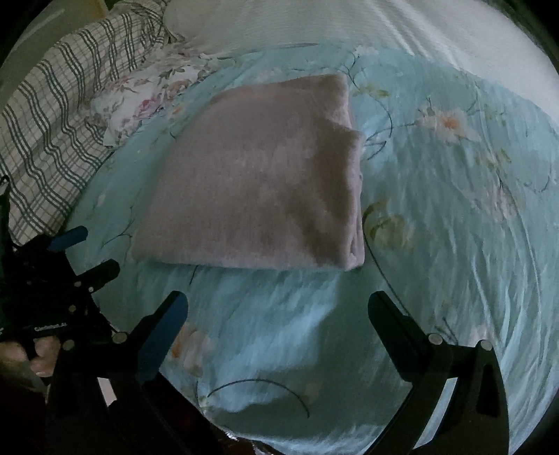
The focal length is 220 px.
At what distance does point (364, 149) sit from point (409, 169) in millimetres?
62

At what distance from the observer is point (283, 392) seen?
126 mm

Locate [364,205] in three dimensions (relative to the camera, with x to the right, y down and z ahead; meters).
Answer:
(0.084, -0.025, 0.195)

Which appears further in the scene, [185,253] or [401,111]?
[401,111]

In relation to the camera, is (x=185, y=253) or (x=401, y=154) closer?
(x=185, y=253)

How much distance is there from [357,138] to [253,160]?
0.324 feet

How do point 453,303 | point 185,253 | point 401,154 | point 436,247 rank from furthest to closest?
point 401,154 → point 185,253 → point 436,247 → point 453,303

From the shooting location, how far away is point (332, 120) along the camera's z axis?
0.633 feet

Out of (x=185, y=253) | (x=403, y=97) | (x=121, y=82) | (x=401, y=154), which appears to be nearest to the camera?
(x=185, y=253)

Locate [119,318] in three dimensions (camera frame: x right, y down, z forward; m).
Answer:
(-0.185, 0.102, 0.186)

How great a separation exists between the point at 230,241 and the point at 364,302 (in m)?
0.113

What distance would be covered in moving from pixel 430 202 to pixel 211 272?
8.44 inches

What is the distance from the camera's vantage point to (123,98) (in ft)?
1.351

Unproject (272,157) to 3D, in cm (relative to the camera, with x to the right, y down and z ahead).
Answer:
(-0.6, -7.0, 19.6)

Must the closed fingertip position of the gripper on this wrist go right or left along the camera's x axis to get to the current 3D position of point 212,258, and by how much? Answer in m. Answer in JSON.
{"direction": "left", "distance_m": 0.054}

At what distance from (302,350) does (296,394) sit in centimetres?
3.6

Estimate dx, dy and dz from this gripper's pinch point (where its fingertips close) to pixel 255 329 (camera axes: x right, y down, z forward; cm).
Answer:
(-1.8, 4.0, 2.5)

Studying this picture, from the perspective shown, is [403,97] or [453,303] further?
[403,97]

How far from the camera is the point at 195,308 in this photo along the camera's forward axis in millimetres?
173

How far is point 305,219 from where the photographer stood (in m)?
0.159

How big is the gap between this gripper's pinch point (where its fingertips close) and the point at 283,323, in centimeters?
4.1

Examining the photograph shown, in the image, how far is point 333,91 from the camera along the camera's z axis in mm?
225

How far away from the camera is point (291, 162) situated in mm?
187

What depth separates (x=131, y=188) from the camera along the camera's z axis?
311 millimetres

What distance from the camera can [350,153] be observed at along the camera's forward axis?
0.160 m

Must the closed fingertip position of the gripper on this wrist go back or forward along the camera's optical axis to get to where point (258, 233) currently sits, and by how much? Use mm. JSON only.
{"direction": "forward", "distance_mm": 36}

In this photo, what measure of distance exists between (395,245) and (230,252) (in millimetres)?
134
